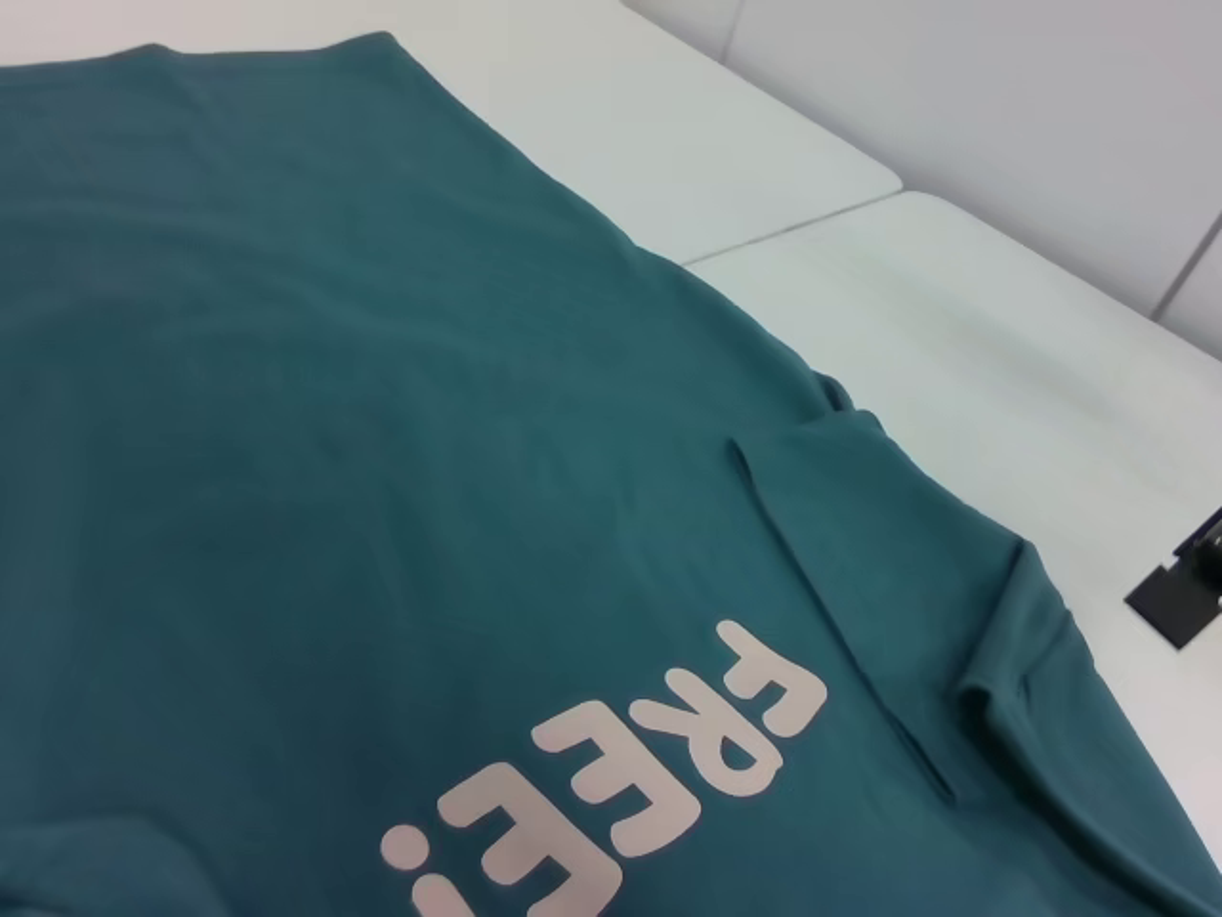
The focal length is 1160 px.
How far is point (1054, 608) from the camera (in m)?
0.47
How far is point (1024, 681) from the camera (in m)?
0.44
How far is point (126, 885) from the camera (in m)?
0.29
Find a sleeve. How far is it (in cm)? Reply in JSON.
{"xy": [951, 621], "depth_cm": 46.1}
